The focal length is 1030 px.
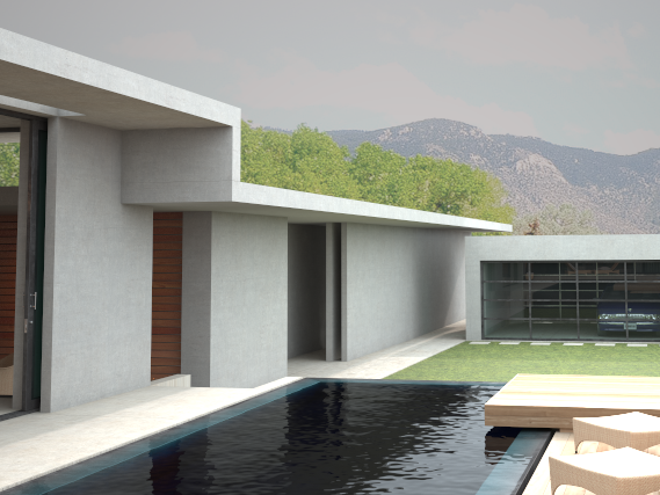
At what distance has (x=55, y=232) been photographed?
11.7 m

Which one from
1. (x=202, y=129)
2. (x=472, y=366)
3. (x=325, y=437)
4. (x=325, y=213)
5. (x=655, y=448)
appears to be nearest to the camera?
(x=655, y=448)

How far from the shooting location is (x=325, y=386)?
13.5 metres

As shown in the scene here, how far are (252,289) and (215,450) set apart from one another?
7.91m

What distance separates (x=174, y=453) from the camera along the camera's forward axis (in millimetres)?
9282

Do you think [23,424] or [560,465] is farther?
[23,424]

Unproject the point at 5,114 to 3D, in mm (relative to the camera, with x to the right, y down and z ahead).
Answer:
(-3477, -1441, 11189)

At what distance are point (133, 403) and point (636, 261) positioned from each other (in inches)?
686

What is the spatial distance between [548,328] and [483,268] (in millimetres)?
2333

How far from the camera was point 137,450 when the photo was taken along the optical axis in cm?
945

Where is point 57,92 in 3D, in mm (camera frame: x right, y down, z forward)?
(-2595, -1489, 9893)

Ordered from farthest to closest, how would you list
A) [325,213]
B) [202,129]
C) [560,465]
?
[325,213], [202,129], [560,465]

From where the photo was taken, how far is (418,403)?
11.9 m

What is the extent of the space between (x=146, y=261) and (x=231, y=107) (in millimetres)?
2523

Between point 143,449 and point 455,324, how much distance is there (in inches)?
973

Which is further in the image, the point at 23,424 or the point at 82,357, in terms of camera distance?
the point at 82,357

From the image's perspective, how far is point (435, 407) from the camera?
457 inches

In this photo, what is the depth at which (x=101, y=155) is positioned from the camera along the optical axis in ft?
41.3

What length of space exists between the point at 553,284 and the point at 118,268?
53.7 ft

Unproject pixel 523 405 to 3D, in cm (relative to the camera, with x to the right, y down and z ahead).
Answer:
(188, 152, 1000)

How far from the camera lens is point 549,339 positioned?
27003 millimetres

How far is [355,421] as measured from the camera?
1077 centimetres

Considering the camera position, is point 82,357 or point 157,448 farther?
point 82,357
